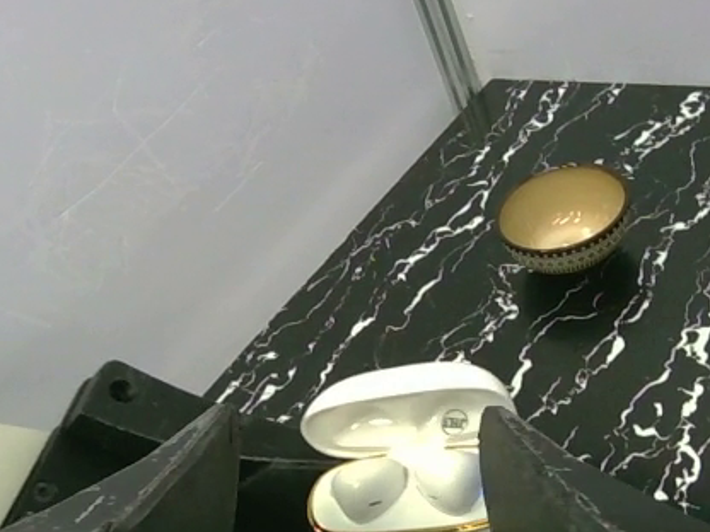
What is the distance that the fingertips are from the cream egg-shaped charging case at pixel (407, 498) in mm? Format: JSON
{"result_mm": 22}
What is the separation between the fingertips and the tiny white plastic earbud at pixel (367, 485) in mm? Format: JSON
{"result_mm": 17}
